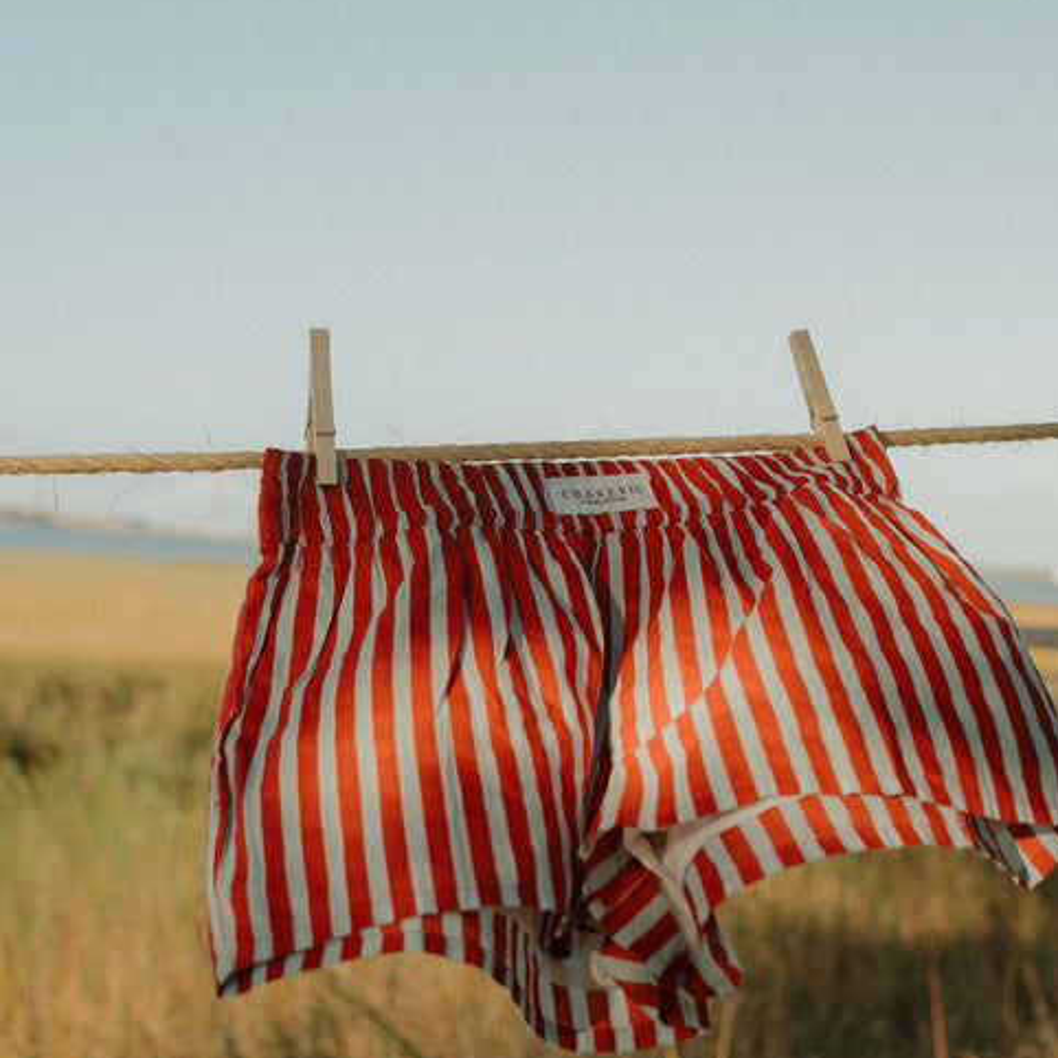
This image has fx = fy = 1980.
(1) How far from the point at x=383, y=795 is the elastic waistband at x=545, y=490?
Options: 198 millimeters | 355 millimeters
Solution: 198 millimeters
(2) How far from the clothing label at x=600, y=492 is the wooden clothespin at x=321, y=411?
Options: 144 millimeters | 93 millimeters
Solution: 144 millimeters
(3) How far from the point at x=642, y=905 is the point at x=503, y=677?
Options: 192 millimeters | 118 millimeters
Solution: 118 millimeters
(4) Checking: how far is the point at x=642, y=905 from my camera right now?
Options: 881 millimeters | 514 millimeters
Solution: 881 millimeters
(5) depth of the clothing label
Options: 616 millimeters | 1563 millimeters | 981 millimeters
Solution: 981 millimeters
(6) Give me the range from the camera to the elastic waistband at x=545, y=490.
Options: 3529 millimeters | 1501 millimeters | 979 millimeters | 2301 millimeters
Solution: 979 millimeters
(7) Along the viewing direction, how far away is the wooden clothespin at x=321, y=411?
Options: 939 millimeters | 497 millimeters
Solution: 939 millimeters
